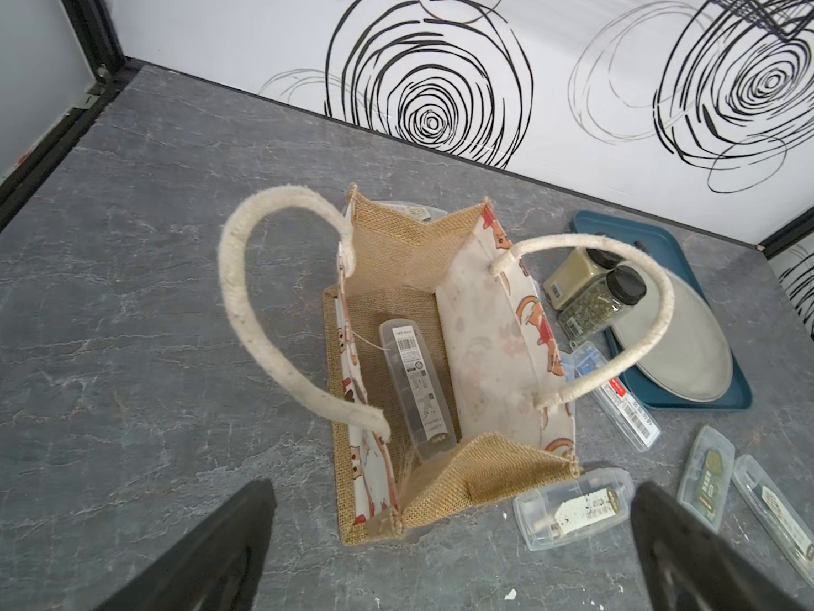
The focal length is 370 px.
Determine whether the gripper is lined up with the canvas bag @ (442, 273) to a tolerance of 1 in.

No

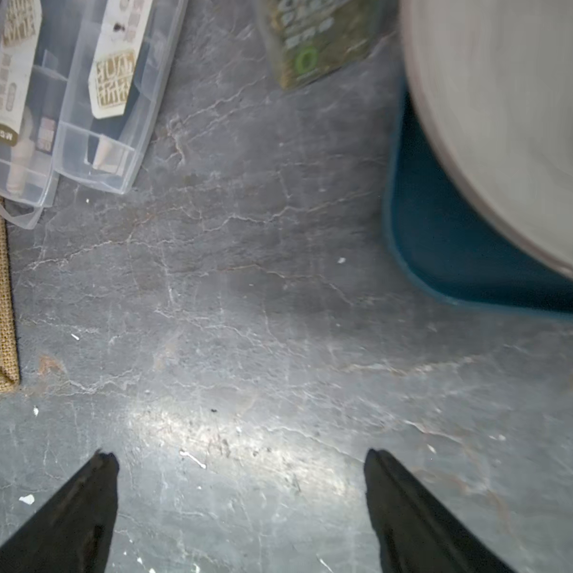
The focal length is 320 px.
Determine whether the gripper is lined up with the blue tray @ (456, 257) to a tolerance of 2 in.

No

